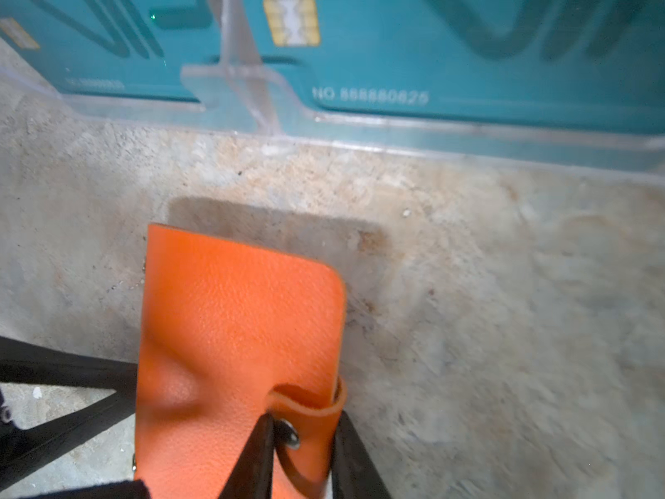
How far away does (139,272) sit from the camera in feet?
0.364

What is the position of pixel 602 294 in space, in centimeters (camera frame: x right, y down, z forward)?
(6.4, 1.0, 7.6)

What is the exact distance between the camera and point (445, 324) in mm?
84

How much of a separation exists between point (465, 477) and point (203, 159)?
5.10 inches

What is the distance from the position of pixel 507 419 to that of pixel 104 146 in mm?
171

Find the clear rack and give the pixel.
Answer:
(242, 108)

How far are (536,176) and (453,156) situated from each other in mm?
20

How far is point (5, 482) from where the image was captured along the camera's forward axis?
0.281ft

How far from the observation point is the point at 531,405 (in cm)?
8.1

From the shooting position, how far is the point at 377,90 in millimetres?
68

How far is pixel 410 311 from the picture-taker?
0.282ft

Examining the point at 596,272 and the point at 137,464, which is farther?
the point at 137,464

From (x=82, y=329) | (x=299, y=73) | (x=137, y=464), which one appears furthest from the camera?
(x=82, y=329)

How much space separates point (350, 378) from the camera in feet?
0.301

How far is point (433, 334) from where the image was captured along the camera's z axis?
8.5 cm

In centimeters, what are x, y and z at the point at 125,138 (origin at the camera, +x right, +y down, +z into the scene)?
(-8.4, -4.2, 10.7)

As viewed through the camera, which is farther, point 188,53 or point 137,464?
point 137,464
